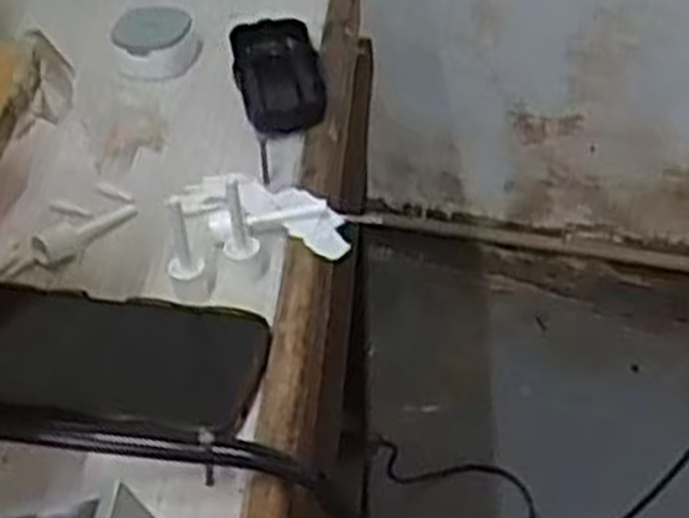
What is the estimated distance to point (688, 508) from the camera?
4.496 feet

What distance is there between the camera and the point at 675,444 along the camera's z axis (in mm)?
1452

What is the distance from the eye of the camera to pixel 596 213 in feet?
5.35

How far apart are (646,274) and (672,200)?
0.437 feet

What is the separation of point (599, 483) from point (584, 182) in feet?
1.43

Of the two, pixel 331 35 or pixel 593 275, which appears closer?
pixel 331 35

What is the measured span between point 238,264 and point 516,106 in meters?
1.06

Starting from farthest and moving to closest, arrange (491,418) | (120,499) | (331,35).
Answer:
(491,418) → (331,35) → (120,499)

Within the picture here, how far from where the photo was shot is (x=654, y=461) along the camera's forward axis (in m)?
1.44

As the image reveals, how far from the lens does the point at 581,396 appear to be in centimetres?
150.8

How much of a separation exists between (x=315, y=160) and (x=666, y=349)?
1125 mm

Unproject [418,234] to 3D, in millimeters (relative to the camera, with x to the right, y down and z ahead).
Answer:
(118, -38, 1777)

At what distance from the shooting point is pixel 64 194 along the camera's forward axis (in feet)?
2.18

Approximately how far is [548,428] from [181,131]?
90.2 centimetres

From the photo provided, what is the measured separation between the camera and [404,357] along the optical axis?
1.56 m

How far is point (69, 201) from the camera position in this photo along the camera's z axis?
0.66 metres

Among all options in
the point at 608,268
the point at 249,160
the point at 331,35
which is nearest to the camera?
the point at 249,160

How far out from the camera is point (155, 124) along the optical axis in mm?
711

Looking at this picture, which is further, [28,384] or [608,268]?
[608,268]

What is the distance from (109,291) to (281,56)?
0.25 metres

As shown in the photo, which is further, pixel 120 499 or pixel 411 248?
pixel 411 248

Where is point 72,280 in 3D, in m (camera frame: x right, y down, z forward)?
(-0.148, 0.012, 0.599)

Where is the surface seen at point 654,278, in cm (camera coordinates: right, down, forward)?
(44.7, 2.8, 163.4)
